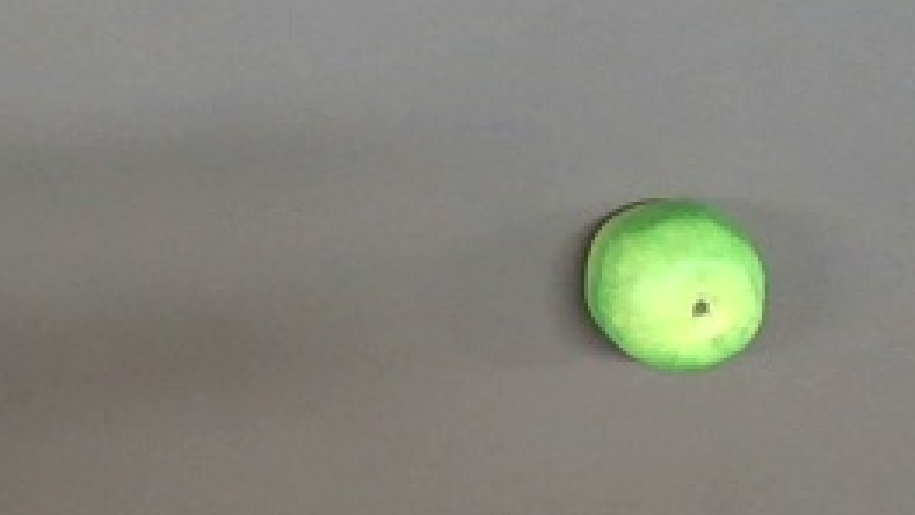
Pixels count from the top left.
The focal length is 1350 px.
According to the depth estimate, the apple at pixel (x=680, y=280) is 23.4 inches from the camera.
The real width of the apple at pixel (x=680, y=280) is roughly 3.1 inches.
